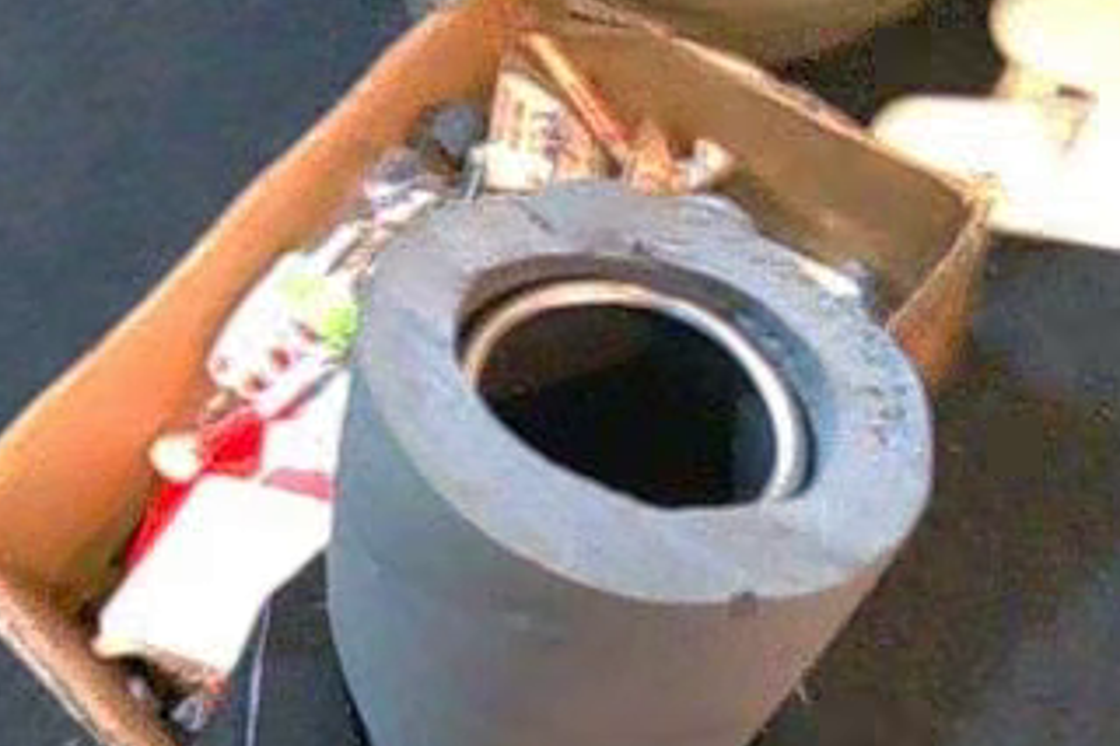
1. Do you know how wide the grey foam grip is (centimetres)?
2.6 cm, roughly.
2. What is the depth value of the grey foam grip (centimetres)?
Estimated at 6.2 cm.
